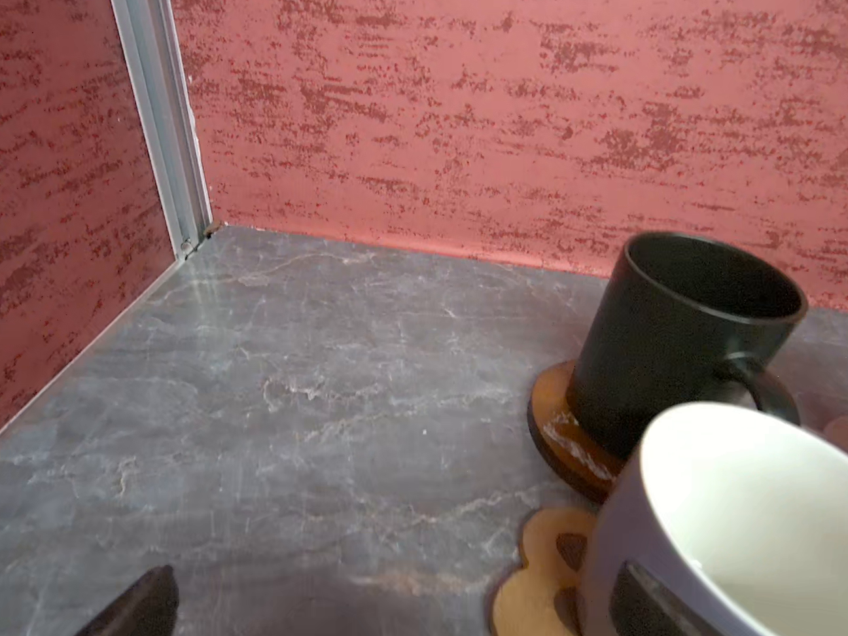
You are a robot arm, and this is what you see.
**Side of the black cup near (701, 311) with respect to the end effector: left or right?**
Right.

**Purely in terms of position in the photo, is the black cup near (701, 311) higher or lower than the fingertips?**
Higher.

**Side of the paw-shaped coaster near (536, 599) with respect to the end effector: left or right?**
Right.

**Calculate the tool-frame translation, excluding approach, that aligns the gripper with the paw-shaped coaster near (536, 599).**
Right: 0.065 meters; down: 0.098 meters.

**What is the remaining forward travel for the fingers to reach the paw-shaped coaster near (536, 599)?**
Around 0.065 meters.

